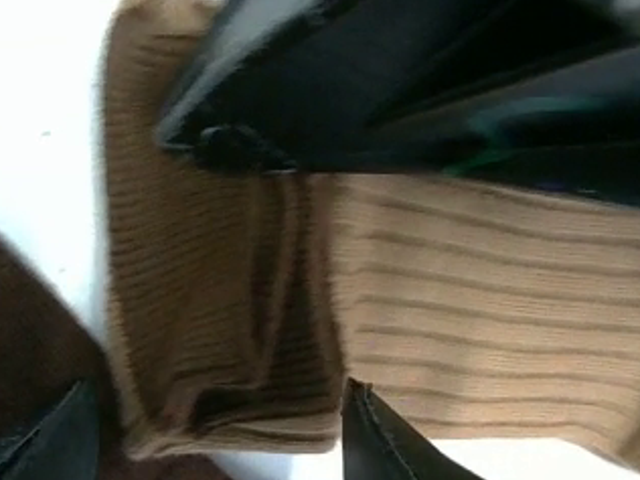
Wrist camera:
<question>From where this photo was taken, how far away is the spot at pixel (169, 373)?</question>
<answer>approximately 0.145 m</answer>
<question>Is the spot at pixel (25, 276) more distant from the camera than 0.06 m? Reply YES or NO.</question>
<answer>YES</answer>
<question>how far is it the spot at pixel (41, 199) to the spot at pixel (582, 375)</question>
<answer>approximately 0.127 m</answer>
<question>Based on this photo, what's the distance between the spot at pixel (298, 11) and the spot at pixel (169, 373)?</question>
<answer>approximately 0.077 m</answer>
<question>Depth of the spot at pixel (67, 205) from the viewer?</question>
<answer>approximately 0.139 m</answer>
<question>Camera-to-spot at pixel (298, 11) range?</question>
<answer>approximately 0.094 m</answer>
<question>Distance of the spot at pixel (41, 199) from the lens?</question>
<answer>approximately 0.137 m</answer>
